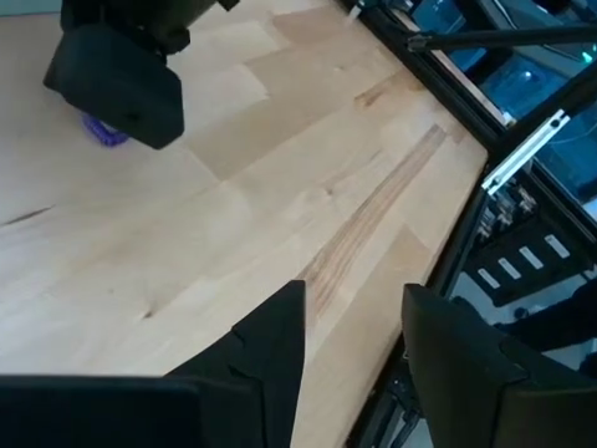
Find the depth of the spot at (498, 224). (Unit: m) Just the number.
0.645
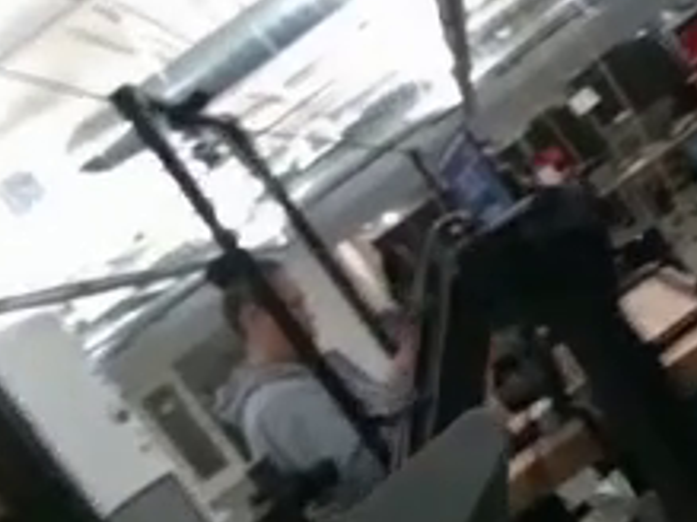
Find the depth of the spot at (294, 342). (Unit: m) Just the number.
2.099
